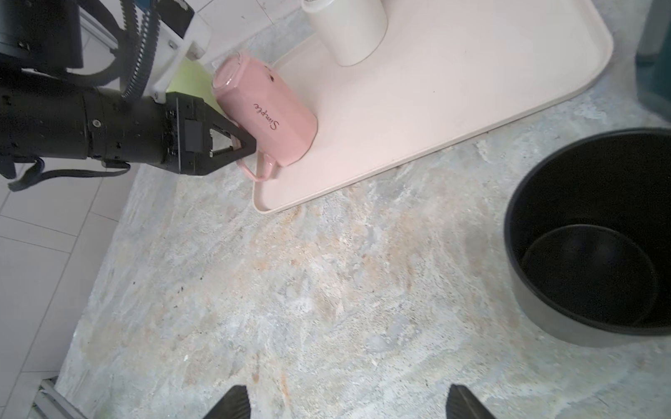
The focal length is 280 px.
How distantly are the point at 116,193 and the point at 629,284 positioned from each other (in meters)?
0.956

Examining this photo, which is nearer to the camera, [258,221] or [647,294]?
[647,294]

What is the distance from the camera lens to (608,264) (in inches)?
6.64

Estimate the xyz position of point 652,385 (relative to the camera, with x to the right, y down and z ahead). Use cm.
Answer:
(18.1, 9.3, 14.3)

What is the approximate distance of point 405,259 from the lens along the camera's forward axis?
0.253m

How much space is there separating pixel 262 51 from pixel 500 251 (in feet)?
1.815

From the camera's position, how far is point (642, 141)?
0.116 m

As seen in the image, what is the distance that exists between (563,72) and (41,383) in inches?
40.69

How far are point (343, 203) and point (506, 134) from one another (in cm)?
16.9

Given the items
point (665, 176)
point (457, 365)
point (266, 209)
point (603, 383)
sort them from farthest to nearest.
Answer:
point (266, 209)
point (457, 365)
point (603, 383)
point (665, 176)

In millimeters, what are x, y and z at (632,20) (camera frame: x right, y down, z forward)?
(233, -136, 223)

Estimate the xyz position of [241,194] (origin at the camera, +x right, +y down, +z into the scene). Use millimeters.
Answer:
(-144, -18, 440)

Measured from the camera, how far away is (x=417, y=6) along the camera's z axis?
36.7 centimetres

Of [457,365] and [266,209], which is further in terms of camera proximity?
[266,209]

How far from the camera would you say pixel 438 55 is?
319 mm

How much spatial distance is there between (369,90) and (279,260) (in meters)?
0.225

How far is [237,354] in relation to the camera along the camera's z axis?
1.066ft

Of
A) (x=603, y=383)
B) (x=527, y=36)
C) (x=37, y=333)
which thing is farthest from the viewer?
(x=37, y=333)

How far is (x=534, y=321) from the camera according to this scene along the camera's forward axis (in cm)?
17.5

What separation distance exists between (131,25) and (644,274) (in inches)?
14.99

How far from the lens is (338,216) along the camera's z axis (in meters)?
0.315

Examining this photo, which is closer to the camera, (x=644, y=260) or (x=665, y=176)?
(x=665, y=176)

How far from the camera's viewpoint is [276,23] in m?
0.591
